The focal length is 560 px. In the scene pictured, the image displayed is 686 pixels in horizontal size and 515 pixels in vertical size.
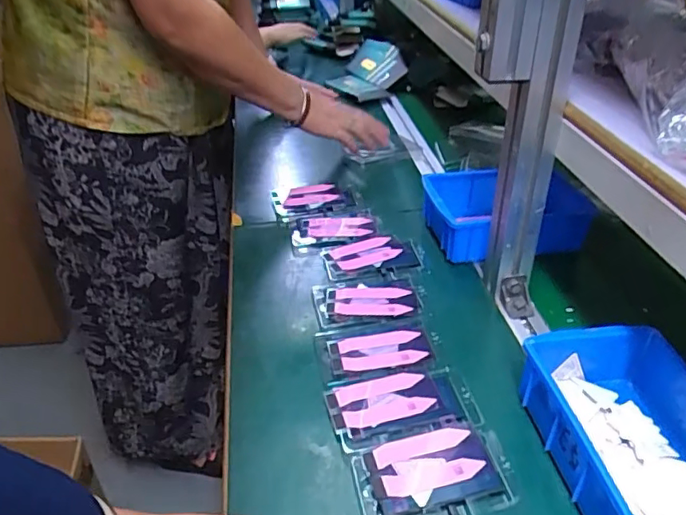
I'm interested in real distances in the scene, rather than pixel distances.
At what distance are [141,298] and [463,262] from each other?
592 millimetres

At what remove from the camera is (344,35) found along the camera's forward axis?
140.0cm

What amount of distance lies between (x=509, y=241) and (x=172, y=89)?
1.798 ft

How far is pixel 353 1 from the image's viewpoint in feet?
5.185

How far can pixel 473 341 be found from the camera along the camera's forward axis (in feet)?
1.968

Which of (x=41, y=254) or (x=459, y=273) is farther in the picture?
(x=41, y=254)

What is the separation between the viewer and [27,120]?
82.0 centimetres

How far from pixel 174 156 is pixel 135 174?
0.207 feet

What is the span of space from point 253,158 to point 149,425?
0.630 meters

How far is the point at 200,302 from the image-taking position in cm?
110.8

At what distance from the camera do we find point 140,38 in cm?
77.2

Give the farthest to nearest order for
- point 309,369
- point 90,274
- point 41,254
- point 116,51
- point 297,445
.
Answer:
point 41,254 → point 90,274 → point 116,51 → point 309,369 → point 297,445

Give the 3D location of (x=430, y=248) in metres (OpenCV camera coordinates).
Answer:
(0.116, -0.012, 0.732)

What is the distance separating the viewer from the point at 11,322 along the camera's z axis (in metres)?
1.536

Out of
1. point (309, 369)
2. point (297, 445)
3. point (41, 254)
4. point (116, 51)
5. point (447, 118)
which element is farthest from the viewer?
point (41, 254)

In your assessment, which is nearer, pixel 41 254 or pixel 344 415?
pixel 344 415

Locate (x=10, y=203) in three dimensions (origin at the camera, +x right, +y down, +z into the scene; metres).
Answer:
(-0.774, -0.126, 1.363)

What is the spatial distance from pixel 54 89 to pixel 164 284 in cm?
35.5

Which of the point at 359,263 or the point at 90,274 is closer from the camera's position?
the point at 359,263

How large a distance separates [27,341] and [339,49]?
3.746 ft

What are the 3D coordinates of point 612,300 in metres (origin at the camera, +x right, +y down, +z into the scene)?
(0.345, 0.055, 0.702)

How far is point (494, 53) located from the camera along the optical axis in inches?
19.39

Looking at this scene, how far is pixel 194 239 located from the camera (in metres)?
1.039
